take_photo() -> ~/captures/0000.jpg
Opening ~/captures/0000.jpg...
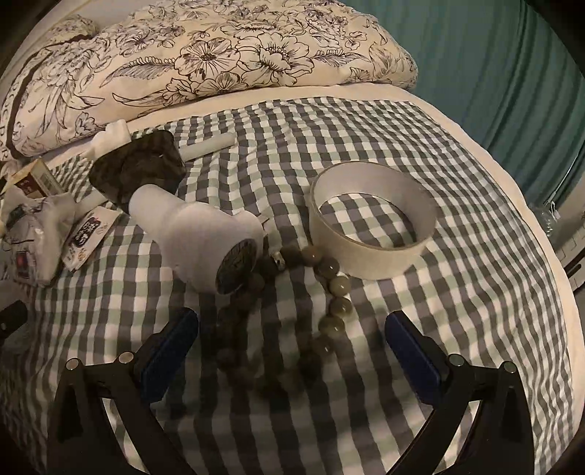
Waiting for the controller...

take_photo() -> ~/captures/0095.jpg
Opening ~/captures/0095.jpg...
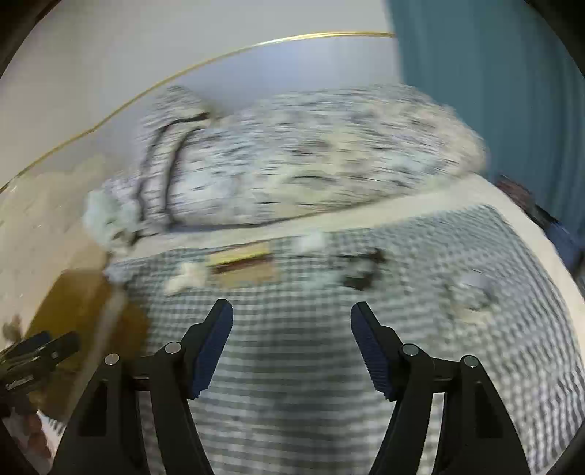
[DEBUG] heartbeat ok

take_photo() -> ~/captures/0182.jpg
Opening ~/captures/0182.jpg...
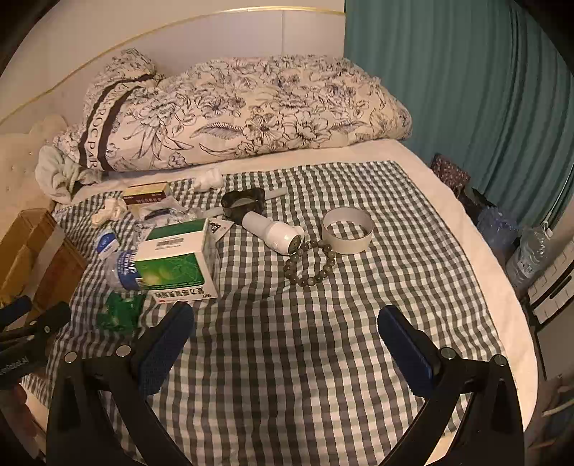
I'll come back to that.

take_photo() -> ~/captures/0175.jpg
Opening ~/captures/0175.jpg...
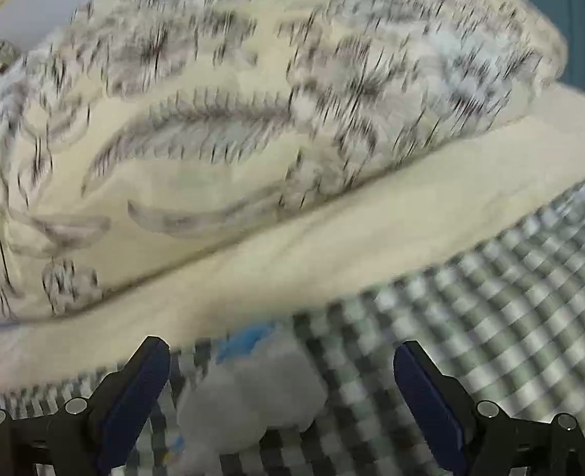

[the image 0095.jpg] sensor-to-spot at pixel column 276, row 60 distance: 86.2cm
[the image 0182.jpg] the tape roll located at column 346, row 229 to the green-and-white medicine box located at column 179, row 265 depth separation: 13.9cm
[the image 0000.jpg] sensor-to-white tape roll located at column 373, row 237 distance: 14.7cm
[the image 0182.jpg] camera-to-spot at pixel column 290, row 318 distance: 25.9cm
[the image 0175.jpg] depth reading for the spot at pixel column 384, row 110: 19.8cm
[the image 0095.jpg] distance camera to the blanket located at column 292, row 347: 29.1cm
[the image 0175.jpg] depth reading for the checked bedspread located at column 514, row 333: 12.4cm
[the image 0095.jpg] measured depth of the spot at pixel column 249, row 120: 57.7cm
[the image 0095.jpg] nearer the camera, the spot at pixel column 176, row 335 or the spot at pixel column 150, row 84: the spot at pixel column 176, row 335
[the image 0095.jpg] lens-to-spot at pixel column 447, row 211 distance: 43.1cm
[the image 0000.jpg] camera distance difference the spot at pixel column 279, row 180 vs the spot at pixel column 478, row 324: 6.6cm
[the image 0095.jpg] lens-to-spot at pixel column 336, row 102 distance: 61.7cm
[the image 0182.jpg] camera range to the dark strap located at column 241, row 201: 36.6cm
